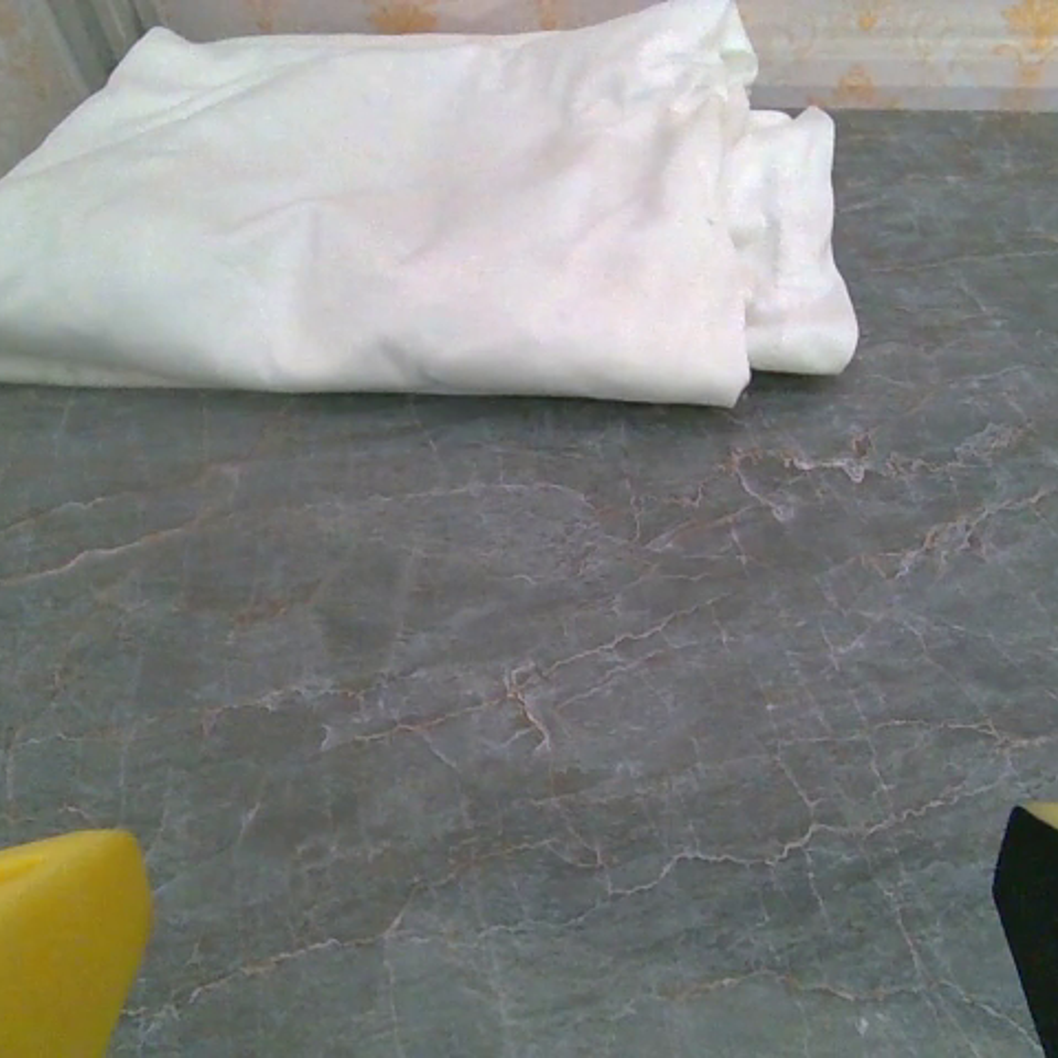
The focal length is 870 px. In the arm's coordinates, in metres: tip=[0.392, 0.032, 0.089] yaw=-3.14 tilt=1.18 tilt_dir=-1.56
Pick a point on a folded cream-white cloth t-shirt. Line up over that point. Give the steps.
Folded cream-white cloth t-shirt: pixel (373, 221)
Spot straight below the gripper: (588, 1023)
Error right in the picture ≈ -0.062 m
Error up in the picture ≈ 0.211 m
Picture right, in the arm's axes = (cos(yaw), sin(yaw)) = (cos(-3.14), sin(-3.14)) = (-1.000, -0.002)
Picture up, in the arm's axes = (-sin(yaw), cos(yaw)) = (0.002, -1.000)
Move = error right × picture right + error up × picture up = -0.062 × (-1.000, -0.002) + 0.211 × (0.002, -1.000) = (0.062, -0.211) m
Goal = tip + move = (0.392, 0.032) + (0.062, -0.211) = (0.454, -0.179) m
Distance to move = √(0.062² + (-0.211)²) = 0.220 m
Lined up before the move (within 0.02 m)? 0.220 ≥ 0.02, so no
